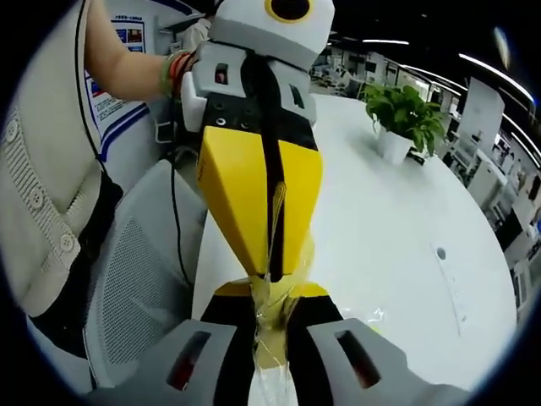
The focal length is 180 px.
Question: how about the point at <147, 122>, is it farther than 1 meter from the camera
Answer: Yes

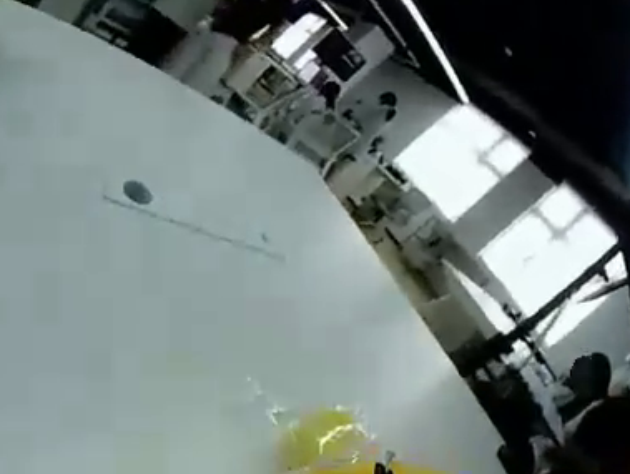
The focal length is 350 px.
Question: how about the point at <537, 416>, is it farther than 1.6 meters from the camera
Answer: No

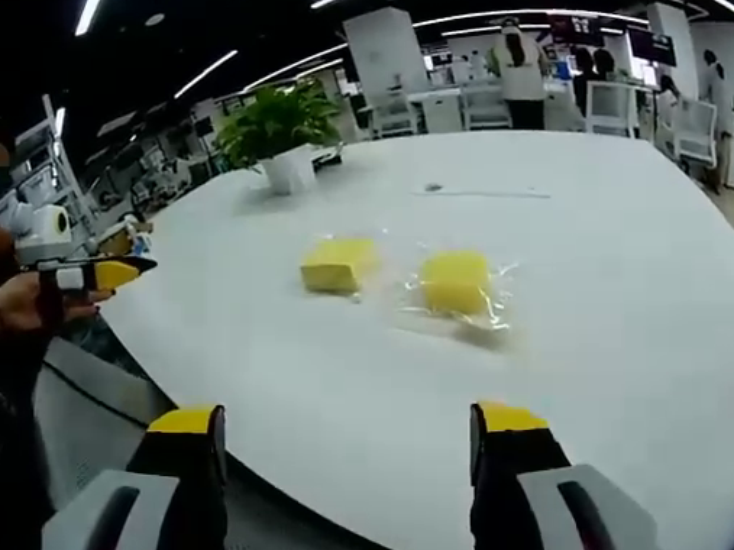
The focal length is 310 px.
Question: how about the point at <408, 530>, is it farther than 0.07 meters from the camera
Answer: Yes

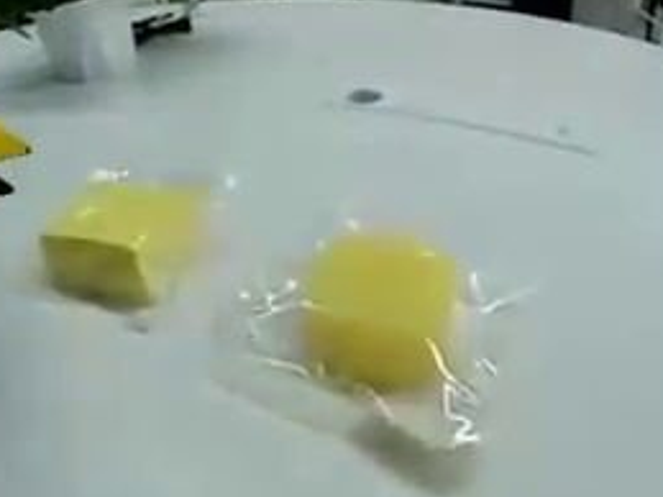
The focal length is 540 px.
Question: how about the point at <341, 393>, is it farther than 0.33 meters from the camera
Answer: No

